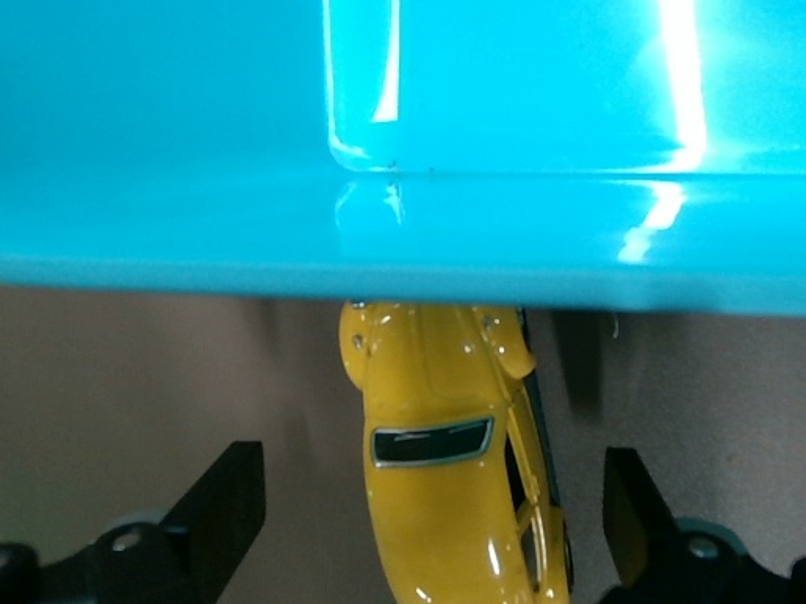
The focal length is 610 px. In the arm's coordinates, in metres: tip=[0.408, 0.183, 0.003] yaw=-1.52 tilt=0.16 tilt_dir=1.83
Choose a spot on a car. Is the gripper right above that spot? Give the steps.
Car: pixel (454, 498)
Going straight down, the gripper lands at: (434, 483)
Gap right in the image ≈ 0.009 m
Gap up in the image ≈ 0.008 m, ignoring height (the point only appears below the landing spot because of the viewpoint)
Image right, in the arm's axes = (cos(yaw), sin(yaw)) = (cos(-1.52), sin(-1.52)) = (0.051, -0.999)
Image up, in the arm's axes = (-sin(yaw), cos(yaw)) = (0.999, 0.051)
Move = gap right × image right + gap up × image up = 0.009 × (0.051, -0.999) + 0.008 × (0.999, 0.051) = (0.008, -0.009) m
New position = tip + move = (0.408, 0.183) + (0.008, -0.009) = (0.416, 0.174) m
Length of the move = √(0.008² + (-0.009)²) = 0.012 m
Lined up (within 0.02 m)? 0.012 < 0.02, so yes
